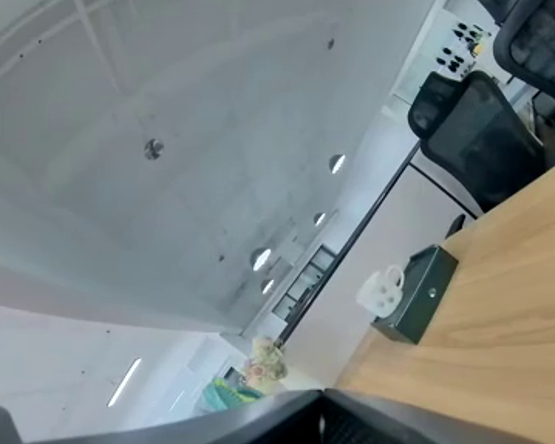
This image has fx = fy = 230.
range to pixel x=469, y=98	77.1 cm.
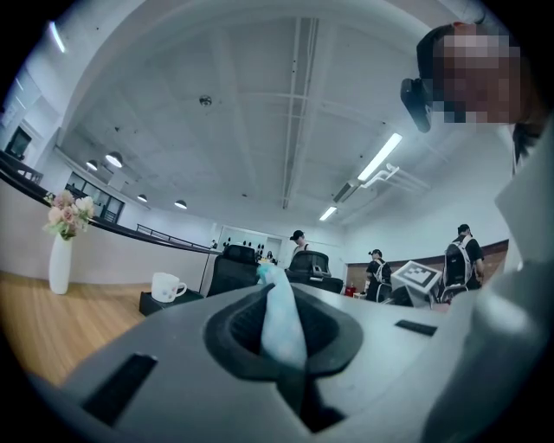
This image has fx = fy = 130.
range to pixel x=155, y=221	456.0 cm.
